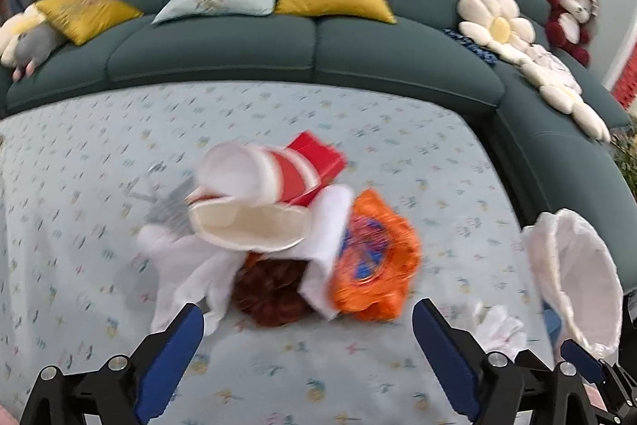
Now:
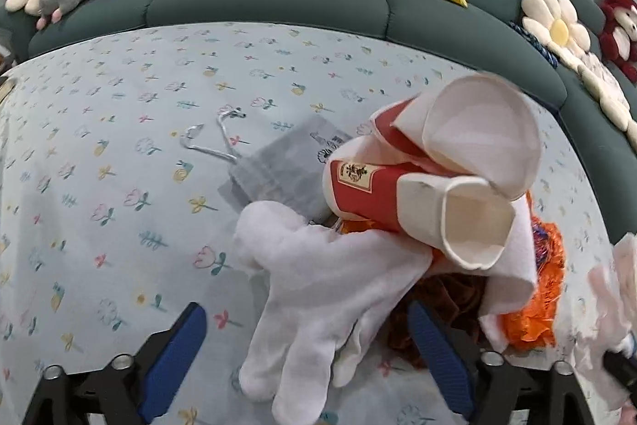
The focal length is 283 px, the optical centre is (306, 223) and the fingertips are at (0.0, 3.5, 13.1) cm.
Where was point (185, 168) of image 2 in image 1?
[127, 209]
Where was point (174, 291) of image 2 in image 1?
[120, 283]
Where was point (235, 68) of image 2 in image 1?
[162, 130]
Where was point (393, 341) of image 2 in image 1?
[241, 306]
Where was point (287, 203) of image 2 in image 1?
[183, 225]
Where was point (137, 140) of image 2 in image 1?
[98, 191]
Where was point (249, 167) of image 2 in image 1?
[161, 205]
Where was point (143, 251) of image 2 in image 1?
[103, 261]
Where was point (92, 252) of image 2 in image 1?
[73, 265]
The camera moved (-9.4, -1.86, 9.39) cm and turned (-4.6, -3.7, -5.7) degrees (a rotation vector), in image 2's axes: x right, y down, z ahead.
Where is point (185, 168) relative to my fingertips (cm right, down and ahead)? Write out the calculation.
Match in image 1: (127, 209)
Lens distortion: too large to triangulate
Depth by eye ≈ 19.4 cm
Right of the camera ≈ -9.0 cm
Down from the camera ≈ -4.1 cm
From the fingertips = (right, down, depth) - fingertips = (-9.0, -4.1, 19.4) - (0.0, 3.5, 13.1) = (-9.0, -7.6, 6.3) cm
Between the fingers? no
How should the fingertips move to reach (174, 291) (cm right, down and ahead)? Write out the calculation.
Match in image 1: (120, 283)
Lens distortion: too large to triangulate
Depth by eye ≈ 15.3 cm
Right of the camera ≈ -7.9 cm
Down from the camera ≈ 4.0 cm
From the fingertips = (right, down, depth) - fingertips = (-7.9, 4.0, 15.3) - (0.0, 3.5, 13.1) = (-7.9, 0.5, 2.2) cm
Between the fingers? no
